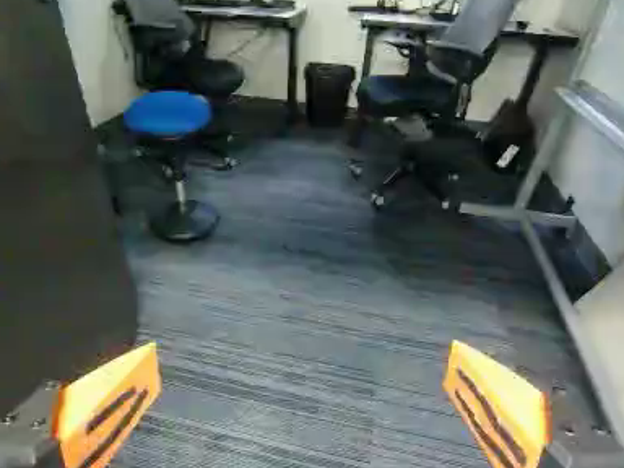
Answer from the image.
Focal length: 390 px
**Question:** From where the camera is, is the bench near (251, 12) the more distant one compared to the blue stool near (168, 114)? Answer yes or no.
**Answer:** Yes.

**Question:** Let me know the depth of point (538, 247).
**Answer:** ~1.70 m.

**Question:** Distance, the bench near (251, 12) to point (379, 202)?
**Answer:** ~1.53 m.

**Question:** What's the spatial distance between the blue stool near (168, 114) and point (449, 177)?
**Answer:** ~1.67 m.

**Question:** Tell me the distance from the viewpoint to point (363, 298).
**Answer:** ~1.51 m.

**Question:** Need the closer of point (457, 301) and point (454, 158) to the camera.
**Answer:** Point (457, 301).

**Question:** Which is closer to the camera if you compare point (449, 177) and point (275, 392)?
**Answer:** Point (275, 392).

